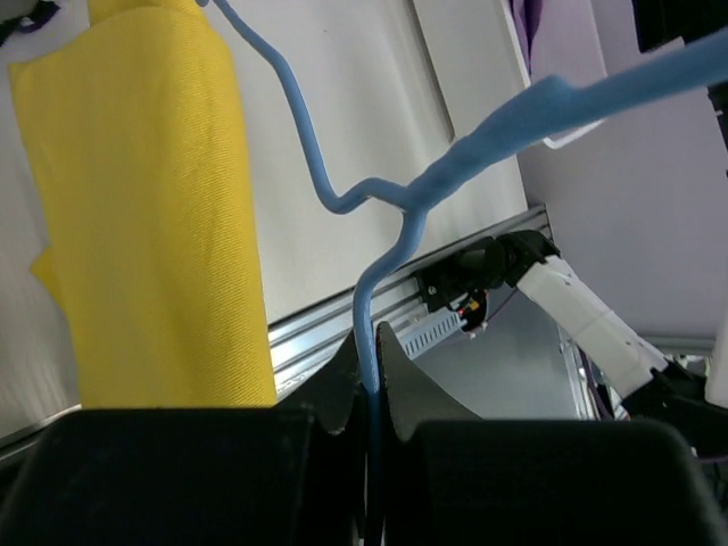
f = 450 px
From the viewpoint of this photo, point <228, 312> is 0.220 metres away.
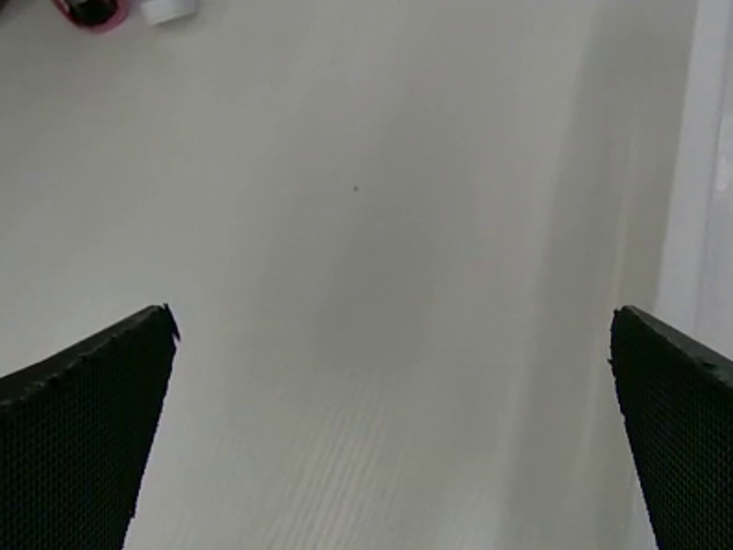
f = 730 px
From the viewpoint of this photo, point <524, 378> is 0.374 metres away.
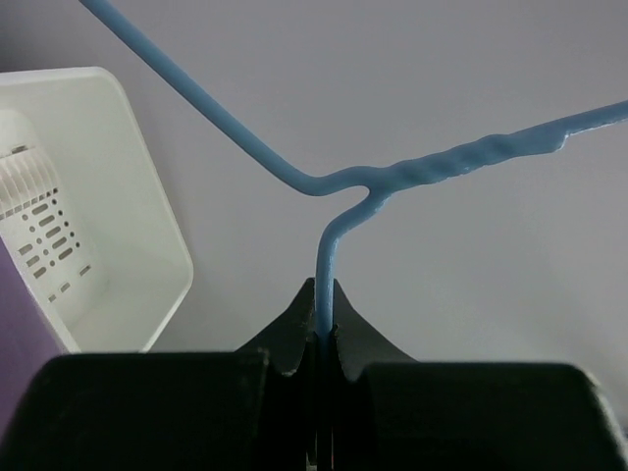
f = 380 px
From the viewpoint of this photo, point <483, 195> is 0.550 metres away.
